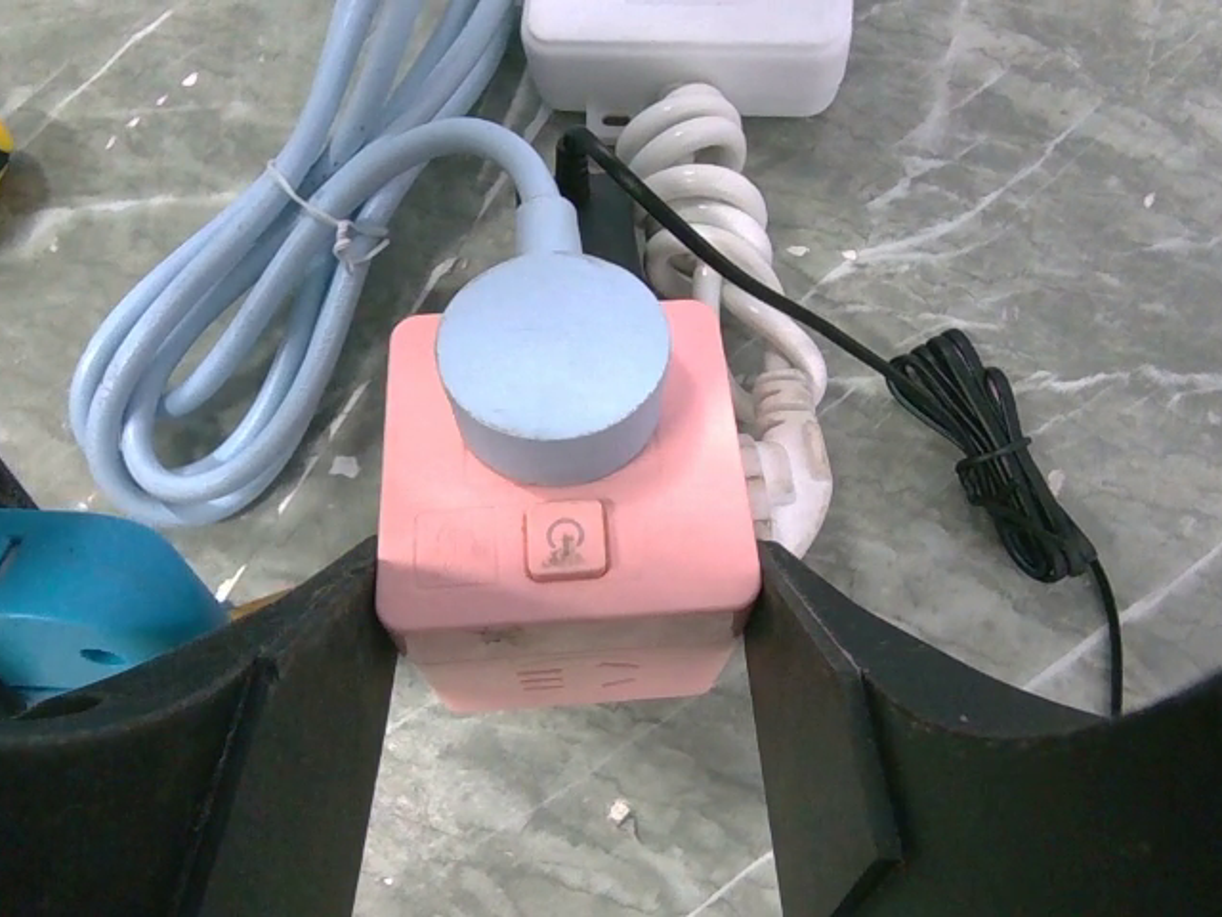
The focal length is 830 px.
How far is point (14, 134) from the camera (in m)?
0.25
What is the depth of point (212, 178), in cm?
23.7
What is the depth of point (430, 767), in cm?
20.5
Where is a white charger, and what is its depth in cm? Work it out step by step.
Position in the image: (611, 48)
Opposite edges: (529, 69), (844, 69)
Apparent span = 844 − 529 = 315 px
Real span ≈ 7.8 cm
Depth = focal length × real span / apparent span = 830 × 7.8 / 315 = 20.6 cm
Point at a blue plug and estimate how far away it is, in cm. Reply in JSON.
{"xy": [60, 593], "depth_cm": 10.5}
